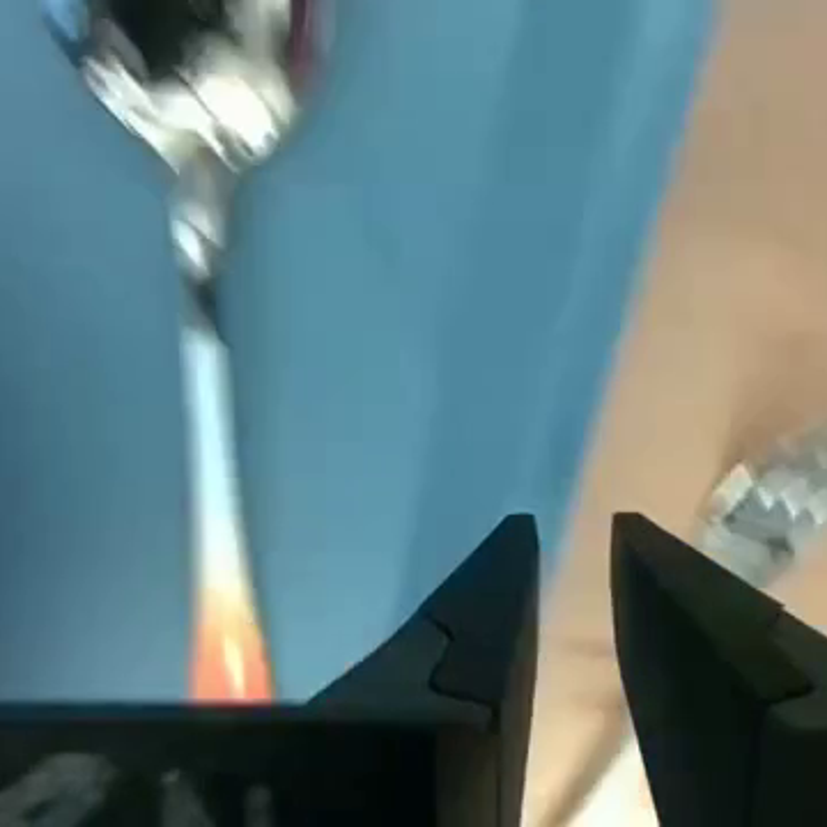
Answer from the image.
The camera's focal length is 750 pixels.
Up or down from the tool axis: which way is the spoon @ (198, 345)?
up
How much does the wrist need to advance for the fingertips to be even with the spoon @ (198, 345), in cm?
1.8
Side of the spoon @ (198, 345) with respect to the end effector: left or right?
left
